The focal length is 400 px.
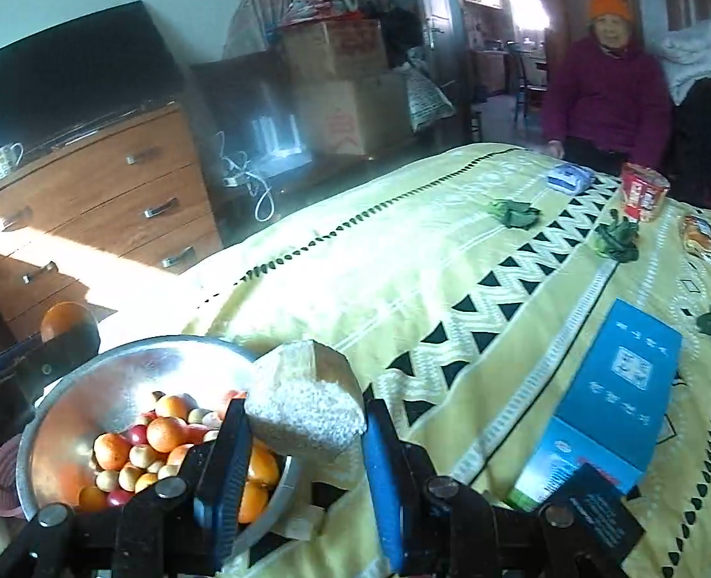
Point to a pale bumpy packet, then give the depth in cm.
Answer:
(308, 405), 10.7 cm

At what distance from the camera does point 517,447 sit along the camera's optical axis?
1.138 feet

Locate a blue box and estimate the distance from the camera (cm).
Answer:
[610, 405], 21.9 cm

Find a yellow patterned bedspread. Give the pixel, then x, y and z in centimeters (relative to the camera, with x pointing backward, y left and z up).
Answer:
(469,270), at (-59.6, -17.6, 3.0)

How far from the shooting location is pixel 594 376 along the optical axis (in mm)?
241

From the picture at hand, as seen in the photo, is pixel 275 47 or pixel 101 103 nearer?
pixel 101 103

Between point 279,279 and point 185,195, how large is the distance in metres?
0.705

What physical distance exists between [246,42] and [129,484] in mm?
1748

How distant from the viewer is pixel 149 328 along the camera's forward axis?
0.537m

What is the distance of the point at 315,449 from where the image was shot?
108 millimetres

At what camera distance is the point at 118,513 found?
0.058 m

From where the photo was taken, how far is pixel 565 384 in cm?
40.6

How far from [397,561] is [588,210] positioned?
2.969 ft

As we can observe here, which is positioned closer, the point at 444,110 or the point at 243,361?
the point at 243,361

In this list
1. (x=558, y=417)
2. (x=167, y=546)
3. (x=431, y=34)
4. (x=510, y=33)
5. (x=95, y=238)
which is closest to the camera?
(x=167, y=546)

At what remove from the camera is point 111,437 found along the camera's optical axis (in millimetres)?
311

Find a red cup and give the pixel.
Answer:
(644, 189)

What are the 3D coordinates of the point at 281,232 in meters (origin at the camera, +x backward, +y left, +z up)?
(-0.752, 0.142, 0.111)

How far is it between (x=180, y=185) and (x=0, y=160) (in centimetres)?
56.8

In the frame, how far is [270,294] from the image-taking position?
59.1 centimetres

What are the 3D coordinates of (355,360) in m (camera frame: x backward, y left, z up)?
(-0.468, -0.001, -0.085)
